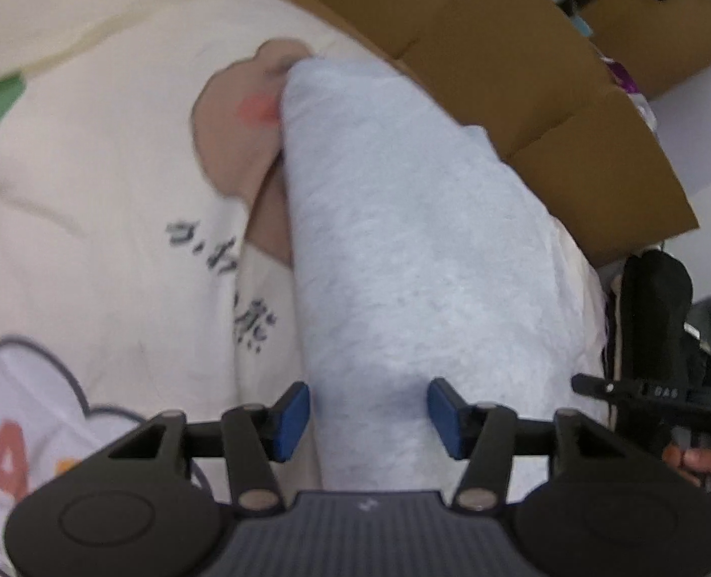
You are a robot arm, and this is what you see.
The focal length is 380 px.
Estimate the true distance between the surface at (444, 359) and the surface at (590, 118). In inches, please. -> A straight line from the surface at (444, 359) to the surface at (590, 118) would be 15.5 in long.
Identify the one closer to the camera: the surface at (444, 359) or the surface at (590, 118). -> Between the surface at (444, 359) and the surface at (590, 118), the one closer to the camera is the surface at (444, 359).
In this picture, how far from the camera is the surface at (620, 281) in inches? -> The camera is separated from the surface at (620, 281) by 17.4 in.
Taking the surface at (63, 265) as the closer one, how much farther is the surface at (272, 32) in inches? -> Relative to the camera, the surface at (272, 32) is deeper than the surface at (63, 265) by 5.9 in.
What distance separates the surface at (464, 15) from the camera in inches? -> The camera sees the surface at (464, 15) at a depth of 13.9 in.
Looking at this photo, what's the depth of the surface at (630, 163) in inches? -> The estimated depth of the surface at (630, 163) from the camera is 14.0 in.
How distant is the surface at (620, 281) from the surface at (63, 265) in inches? -> The actual distance between the surface at (63, 265) and the surface at (620, 281) is close to 23.7 in.
